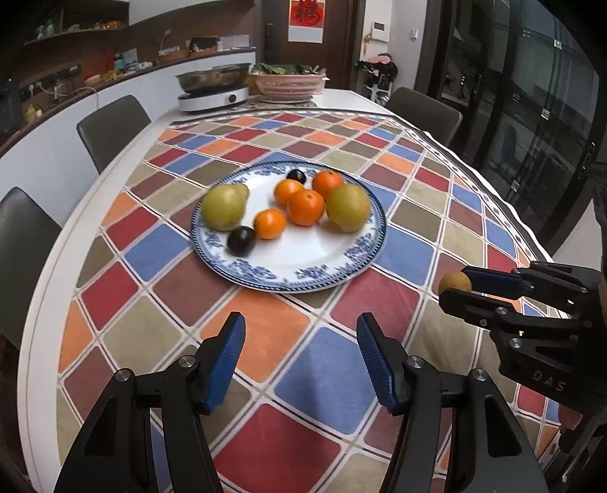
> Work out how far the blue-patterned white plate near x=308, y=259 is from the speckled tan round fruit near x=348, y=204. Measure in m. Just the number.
0.066
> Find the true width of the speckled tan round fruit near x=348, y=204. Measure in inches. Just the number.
1.8
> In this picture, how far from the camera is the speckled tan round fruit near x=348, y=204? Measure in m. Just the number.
0.221
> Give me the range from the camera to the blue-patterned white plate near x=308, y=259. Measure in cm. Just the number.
22.2
